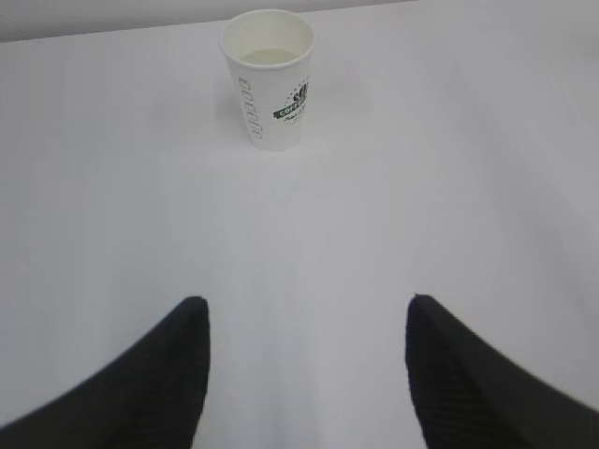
[request] Find the distance between the surface at [245, 195] and the paper cup at [269, 79].
[reply] Roughly 0.115 m
[request] Find the distance between the surface at [55, 294] and the surface at [372, 125].
[reply] Roughly 0.352 m
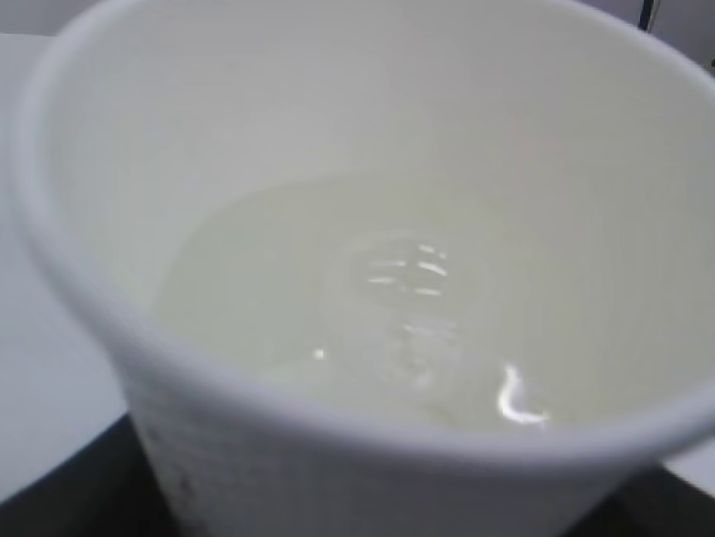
[request] Find the distance between the surface at [66, 420] and the surface at [3, 209].
[reply] Roughly 0.160 m
[request] Find the distance between the surface at [48, 334] and the surface at [16, 413].
[reply] Roughly 0.042 m
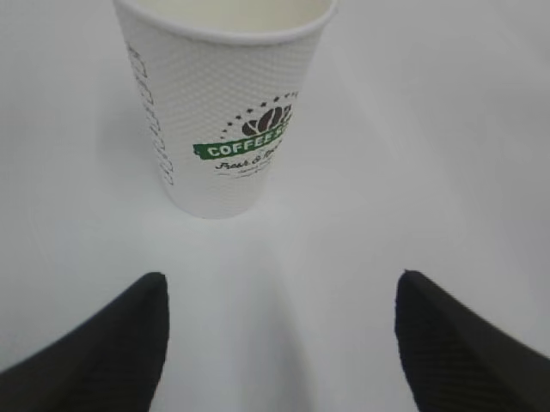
[request] Find the distance between the surface at [510, 138] and the surface at [437, 225].
[reply] Roughly 0.114 m
[request] Find the distance between the paper cup at [228, 112] and the surface at [126, 27].
[reply] Roughly 0.045 m
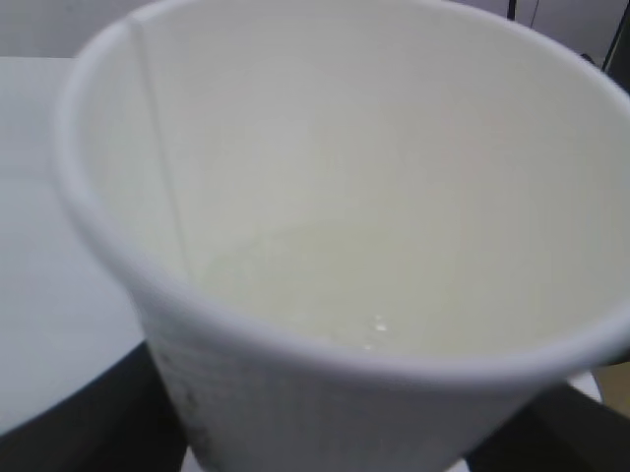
[request] Find the distance between the surface at [46, 212] and the surface at [58, 355].
[reply] Roughly 0.122 m
[request] Find the distance between the surface at [21, 373] and the surface at [35, 267].
[reply] Roughly 0.073 m
